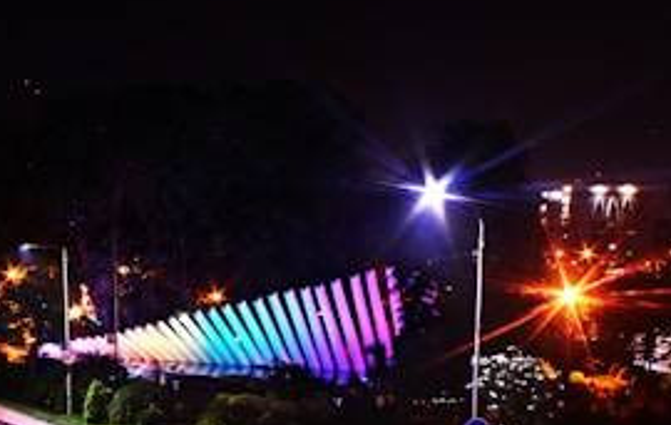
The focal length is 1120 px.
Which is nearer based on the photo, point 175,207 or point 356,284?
point 356,284

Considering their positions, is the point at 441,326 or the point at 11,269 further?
the point at 11,269

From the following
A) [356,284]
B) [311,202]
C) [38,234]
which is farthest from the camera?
[38,234]

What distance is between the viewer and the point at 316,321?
42693 mm

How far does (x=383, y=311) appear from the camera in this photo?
4070 centimetres

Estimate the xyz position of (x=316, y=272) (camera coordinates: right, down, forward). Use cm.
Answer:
(-86, 272, 5082)

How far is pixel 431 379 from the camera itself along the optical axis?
39.2m

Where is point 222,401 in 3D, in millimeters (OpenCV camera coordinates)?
(-3843, 6433, 37572)

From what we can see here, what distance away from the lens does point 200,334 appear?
4804cm

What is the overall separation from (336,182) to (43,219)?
1984 cm

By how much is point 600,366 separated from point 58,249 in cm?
3461

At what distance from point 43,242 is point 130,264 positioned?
721 centimetres

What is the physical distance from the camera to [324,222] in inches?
2127

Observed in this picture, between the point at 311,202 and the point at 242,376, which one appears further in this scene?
the point at 311,202

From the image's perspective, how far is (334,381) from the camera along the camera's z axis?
140ft

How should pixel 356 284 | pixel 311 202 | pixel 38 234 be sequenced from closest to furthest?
pixel 356 284, pixel 311 202, pixel 38 234

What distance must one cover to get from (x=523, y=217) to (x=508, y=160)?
27.8ft

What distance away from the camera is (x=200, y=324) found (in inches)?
1878

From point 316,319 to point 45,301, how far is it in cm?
3129

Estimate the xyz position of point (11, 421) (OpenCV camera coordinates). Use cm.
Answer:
(-1288, 828, 4314)

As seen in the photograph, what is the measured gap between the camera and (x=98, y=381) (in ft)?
140

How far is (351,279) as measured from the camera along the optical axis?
135 feet

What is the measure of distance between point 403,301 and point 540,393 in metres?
7.19
